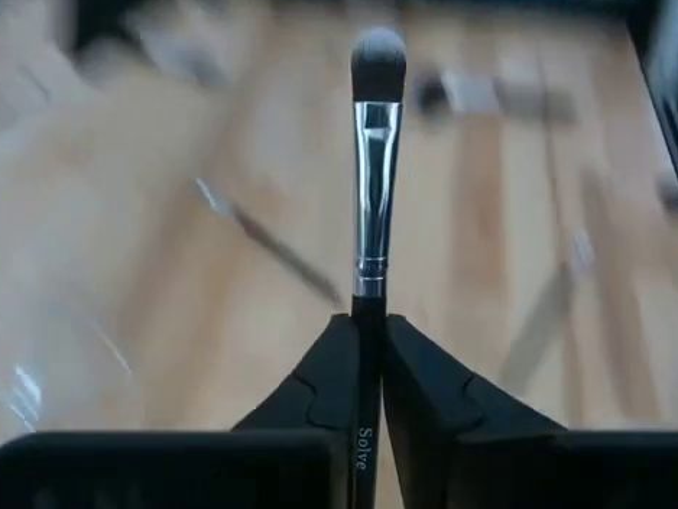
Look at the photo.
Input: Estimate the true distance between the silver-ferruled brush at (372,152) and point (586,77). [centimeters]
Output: 49.5 cm
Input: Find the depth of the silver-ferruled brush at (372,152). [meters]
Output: 0.091 m
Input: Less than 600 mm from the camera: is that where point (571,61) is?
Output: Yes
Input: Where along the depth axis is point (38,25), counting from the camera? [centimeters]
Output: 50.9 cm
